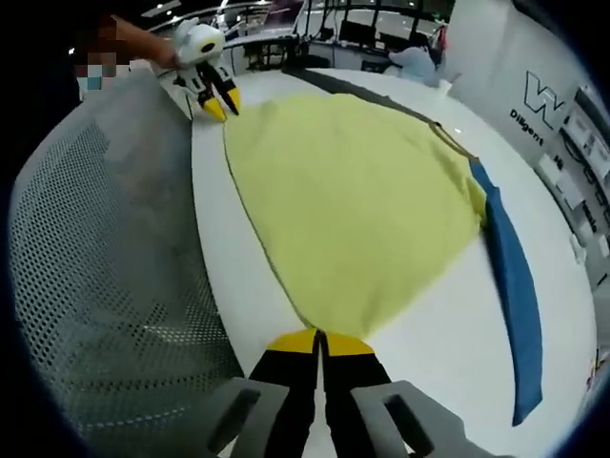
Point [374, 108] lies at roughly 32.2 cm from the camera.
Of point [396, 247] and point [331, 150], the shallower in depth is point [396, 247].
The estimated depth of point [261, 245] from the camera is 15.3 cm.
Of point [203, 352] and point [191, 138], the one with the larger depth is point [191, 138].
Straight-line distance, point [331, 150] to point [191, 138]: 21.0 cm.
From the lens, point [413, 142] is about 26.5 cm away.
